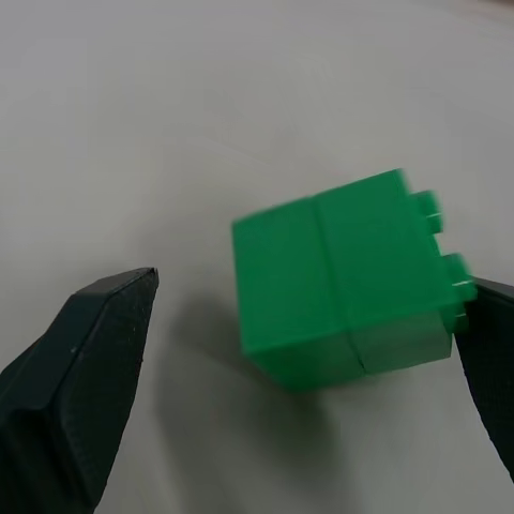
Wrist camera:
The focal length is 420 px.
Can you estimate how wide the cube actually is? In centimeters, please.
4.4 centimeters
Along the viewing direction, how far away is the cube? In centimeters, please.
8.1 centimeters
